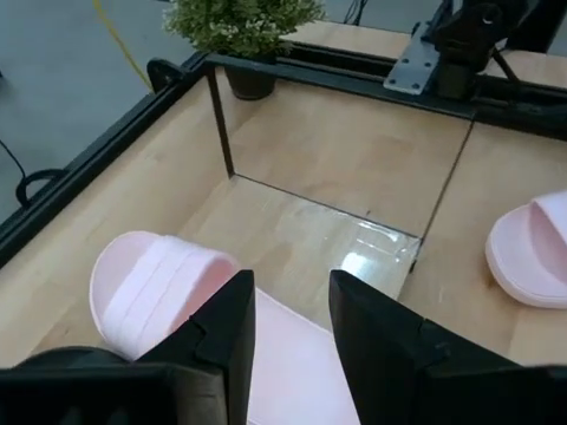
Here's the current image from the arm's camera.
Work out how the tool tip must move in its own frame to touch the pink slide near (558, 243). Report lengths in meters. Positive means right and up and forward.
[+0.250, -0.078, +0.203]
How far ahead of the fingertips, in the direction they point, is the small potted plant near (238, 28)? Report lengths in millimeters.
376
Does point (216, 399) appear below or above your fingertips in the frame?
Below.
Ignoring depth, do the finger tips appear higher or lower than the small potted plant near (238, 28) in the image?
Lower.
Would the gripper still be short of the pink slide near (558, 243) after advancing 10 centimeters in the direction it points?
Yes.
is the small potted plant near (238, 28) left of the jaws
Yes.
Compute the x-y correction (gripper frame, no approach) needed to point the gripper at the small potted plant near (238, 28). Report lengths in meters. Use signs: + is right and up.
[-0.032, +0.108]
